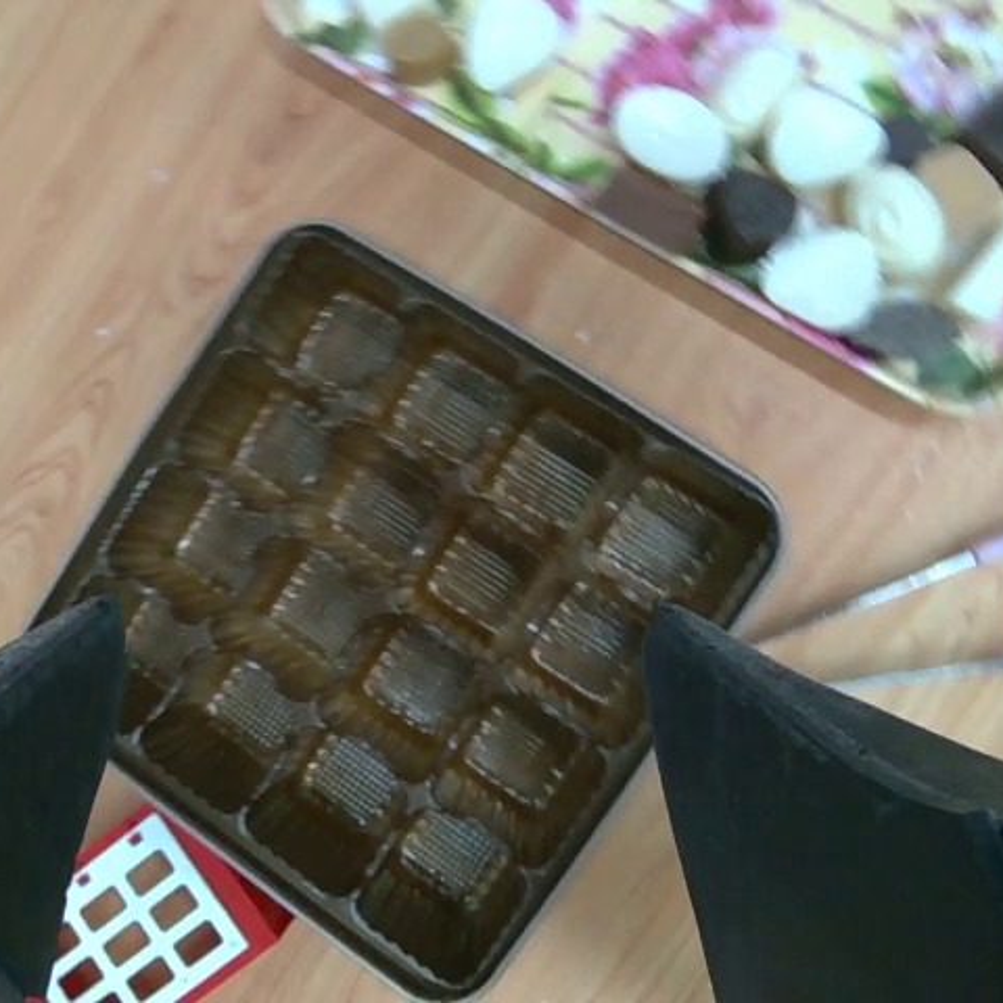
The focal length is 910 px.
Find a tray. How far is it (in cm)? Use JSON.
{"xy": [402, 527], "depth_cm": 31.9}
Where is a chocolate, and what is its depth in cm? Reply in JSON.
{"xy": [753, 203], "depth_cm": 29.1}
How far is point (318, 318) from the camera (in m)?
0.312
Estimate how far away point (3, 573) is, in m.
0.359
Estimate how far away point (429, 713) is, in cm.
31.7
